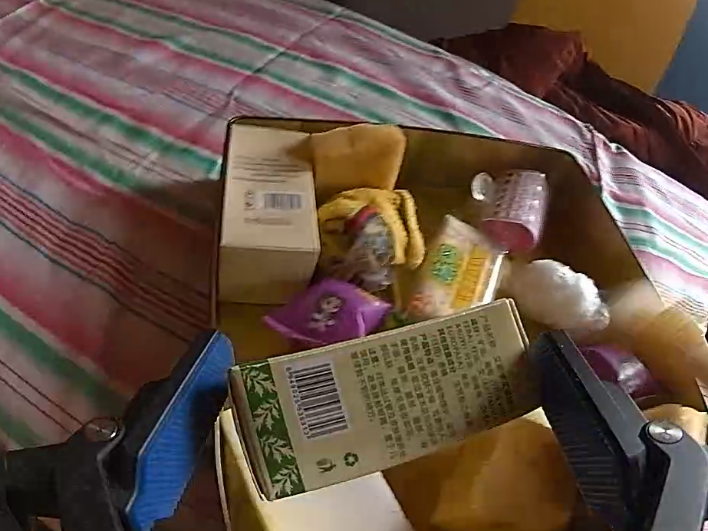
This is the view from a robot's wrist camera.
**Question:** To pick up the box at (269, 224), how wide is it across?
A) 0.05 m B) 0.09 m
**Answer:** A) 0.05 m

**Question:** The striped cloth at (35, 117) or the box at (269, 224): which one is nearer the camera?
A) the box B) the striped cloth
**Answer:** A) the box

**Question:** Report the point-to-point distance between the dark red cloth at (674, 137) and the striped cloth at (35, 117).
A) 2.10 m B) 0.78 m C) 1.28 m D) 3.44 m
**Answer:** B) 0.78 m

